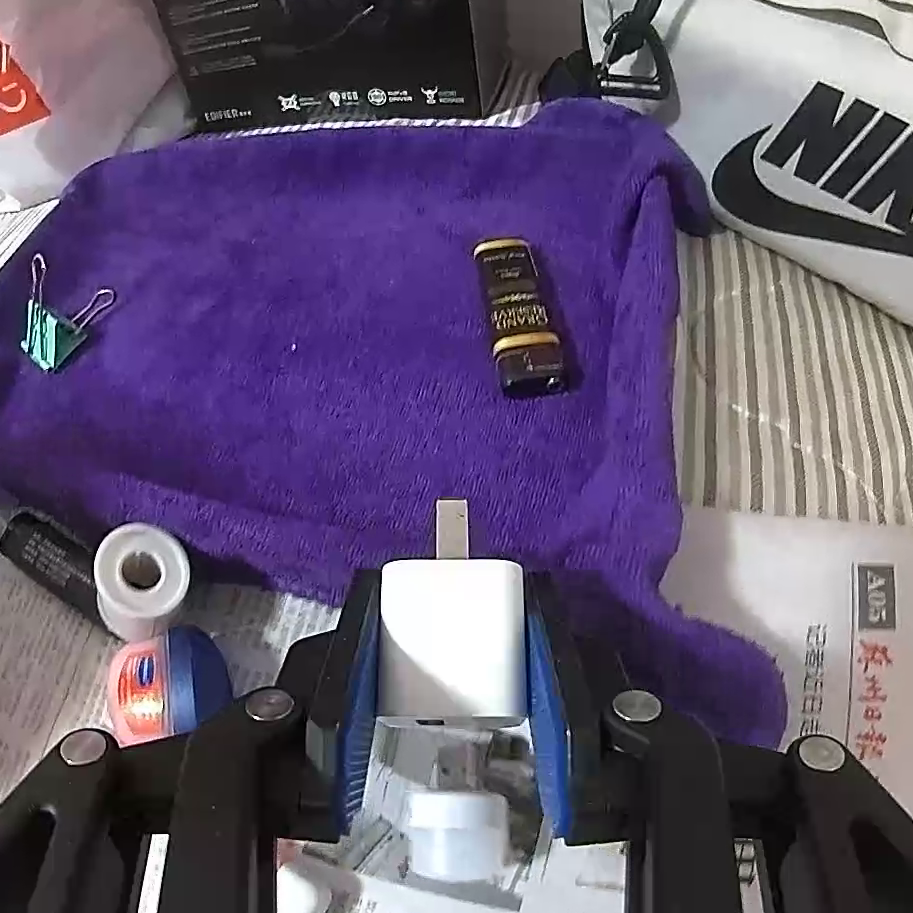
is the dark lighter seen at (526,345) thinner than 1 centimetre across no
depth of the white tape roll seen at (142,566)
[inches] 6.2
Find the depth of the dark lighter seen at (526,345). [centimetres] 20.8
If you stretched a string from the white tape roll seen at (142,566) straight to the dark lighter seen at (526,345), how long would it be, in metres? 0.142
